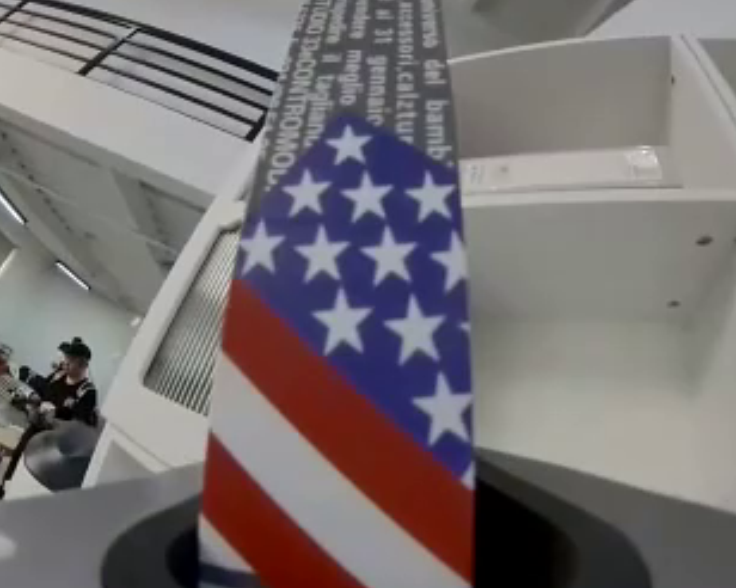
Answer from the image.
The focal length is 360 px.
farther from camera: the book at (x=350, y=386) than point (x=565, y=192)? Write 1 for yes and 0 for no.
0
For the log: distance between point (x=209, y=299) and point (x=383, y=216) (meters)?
0.424 meters.
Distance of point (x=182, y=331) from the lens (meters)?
0.431 meters.
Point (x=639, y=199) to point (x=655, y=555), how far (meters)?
0.316 meters.
